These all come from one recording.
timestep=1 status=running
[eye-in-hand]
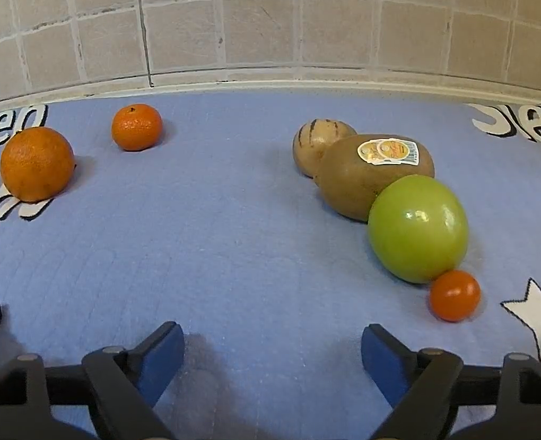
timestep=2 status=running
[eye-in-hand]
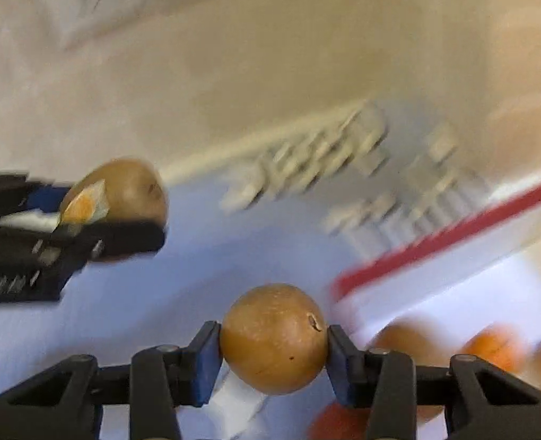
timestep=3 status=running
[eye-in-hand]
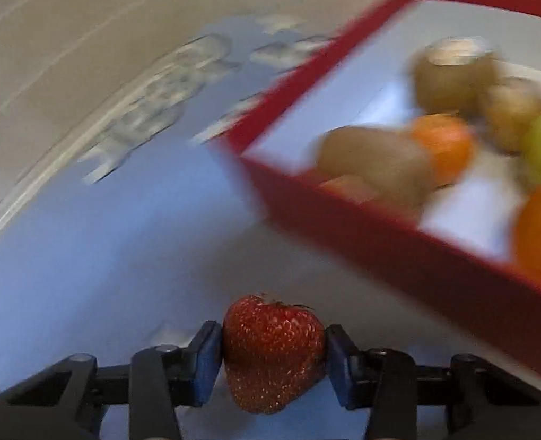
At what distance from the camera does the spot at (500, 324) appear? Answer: 12.3 cm
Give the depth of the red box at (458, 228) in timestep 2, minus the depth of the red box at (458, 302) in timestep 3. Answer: 11.5 cm
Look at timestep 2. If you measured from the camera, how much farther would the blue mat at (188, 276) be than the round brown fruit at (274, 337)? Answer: 24.3 cm
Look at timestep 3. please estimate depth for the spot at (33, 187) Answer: 35.6 cm
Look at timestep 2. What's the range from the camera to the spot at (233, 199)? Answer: 40.9 cm
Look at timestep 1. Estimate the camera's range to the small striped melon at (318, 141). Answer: 24.6 cm
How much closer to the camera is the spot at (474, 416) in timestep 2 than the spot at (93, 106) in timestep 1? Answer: 29.2 cm
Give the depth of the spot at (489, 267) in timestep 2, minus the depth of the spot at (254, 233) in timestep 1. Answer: 7.6 cm
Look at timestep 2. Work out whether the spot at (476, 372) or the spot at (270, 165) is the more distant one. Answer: the spot at (270, 165)
